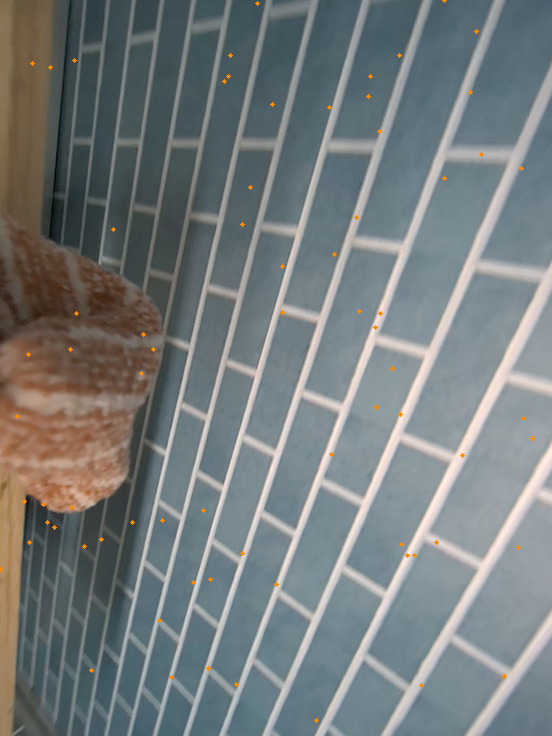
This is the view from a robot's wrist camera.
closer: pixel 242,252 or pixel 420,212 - pixel 420,212
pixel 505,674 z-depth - 240 mm
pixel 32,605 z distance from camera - 588 mm
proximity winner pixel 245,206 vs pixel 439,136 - pixel 439,136
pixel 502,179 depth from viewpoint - 248 mm
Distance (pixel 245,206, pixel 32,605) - 719 mm
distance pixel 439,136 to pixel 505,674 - 362 mm
